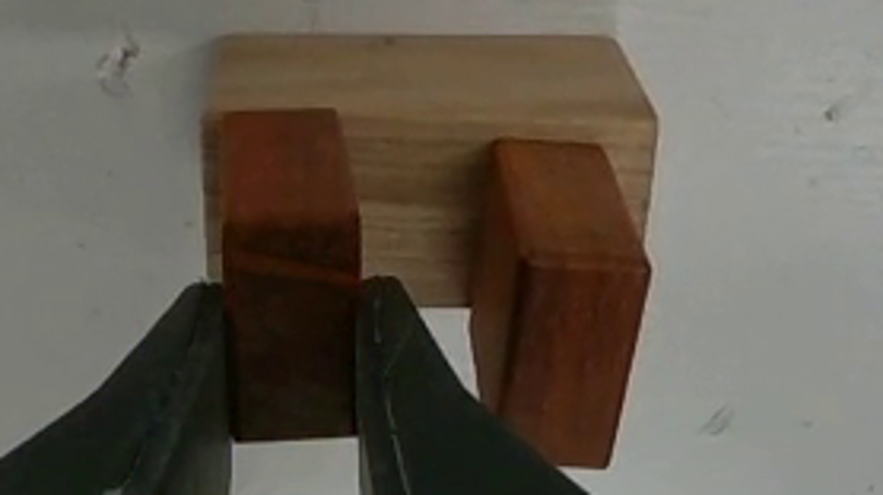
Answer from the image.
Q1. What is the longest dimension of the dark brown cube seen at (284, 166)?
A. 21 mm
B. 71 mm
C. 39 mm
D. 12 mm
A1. C.

